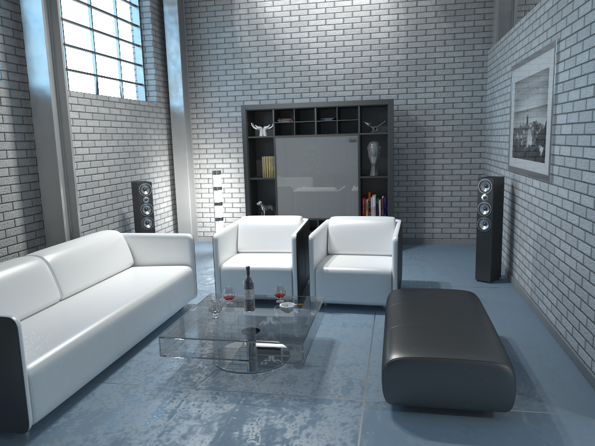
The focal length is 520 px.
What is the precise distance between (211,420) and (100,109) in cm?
405

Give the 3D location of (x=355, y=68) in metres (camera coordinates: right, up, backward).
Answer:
(0.77, 2.05, -6.86)

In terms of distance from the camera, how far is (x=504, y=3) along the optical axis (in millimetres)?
6203

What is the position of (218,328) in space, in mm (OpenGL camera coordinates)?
(-501, -666, -3256)

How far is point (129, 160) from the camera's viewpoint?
6.24 metres

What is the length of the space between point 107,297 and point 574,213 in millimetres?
3238

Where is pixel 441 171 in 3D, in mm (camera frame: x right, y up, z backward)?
(1924, 693, -6866)

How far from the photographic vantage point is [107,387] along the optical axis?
315 cm

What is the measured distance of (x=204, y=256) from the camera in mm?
6656

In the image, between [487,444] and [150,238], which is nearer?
[487,444]

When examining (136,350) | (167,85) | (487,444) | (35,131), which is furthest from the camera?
(167,85)

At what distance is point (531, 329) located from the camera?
12.7 ft

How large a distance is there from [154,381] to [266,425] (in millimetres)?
907

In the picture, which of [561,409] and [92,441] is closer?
[92,441]

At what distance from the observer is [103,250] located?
4.31 meters

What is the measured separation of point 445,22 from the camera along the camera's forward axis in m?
6.56

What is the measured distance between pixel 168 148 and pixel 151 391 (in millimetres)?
4760

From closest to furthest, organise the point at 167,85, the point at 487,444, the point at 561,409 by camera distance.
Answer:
the point at 487,444
the point at 561,409
the point at 167,85

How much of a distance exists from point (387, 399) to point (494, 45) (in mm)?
4862

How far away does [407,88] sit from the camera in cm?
678

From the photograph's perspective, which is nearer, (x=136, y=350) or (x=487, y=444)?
(x=487, y=444)

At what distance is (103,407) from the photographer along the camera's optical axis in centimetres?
291

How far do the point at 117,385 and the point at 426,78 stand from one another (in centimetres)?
535
